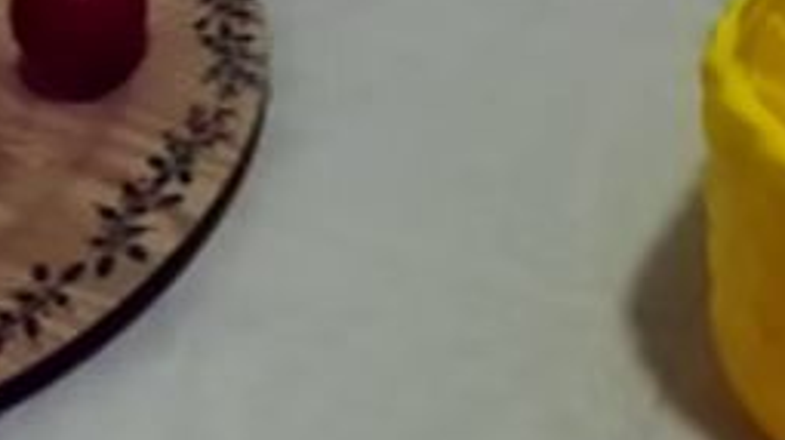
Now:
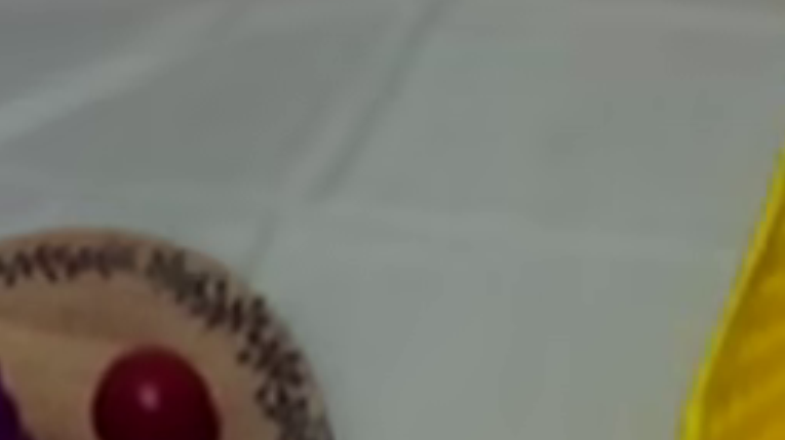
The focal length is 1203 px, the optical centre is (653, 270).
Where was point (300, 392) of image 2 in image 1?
[246, 28]
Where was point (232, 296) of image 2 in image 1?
out of view
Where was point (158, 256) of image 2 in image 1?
out of view
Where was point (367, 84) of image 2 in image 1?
out of view
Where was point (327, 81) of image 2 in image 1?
out of view
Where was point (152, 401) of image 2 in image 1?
out of view
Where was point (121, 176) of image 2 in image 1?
out of view
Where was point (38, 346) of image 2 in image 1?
out of view
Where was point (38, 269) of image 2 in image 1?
out of view
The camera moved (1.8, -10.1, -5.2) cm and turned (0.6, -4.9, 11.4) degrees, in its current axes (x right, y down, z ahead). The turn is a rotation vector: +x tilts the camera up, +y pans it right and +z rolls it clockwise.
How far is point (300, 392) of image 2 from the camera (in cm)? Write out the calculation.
In image 1: (246, 28)
Lens distortion: too large to triangulate
Depth ≈ 45.3 cm
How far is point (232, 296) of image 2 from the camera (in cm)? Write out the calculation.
In image 1: out of view, so can't triangulate
Depth ≈ 48.8 cm
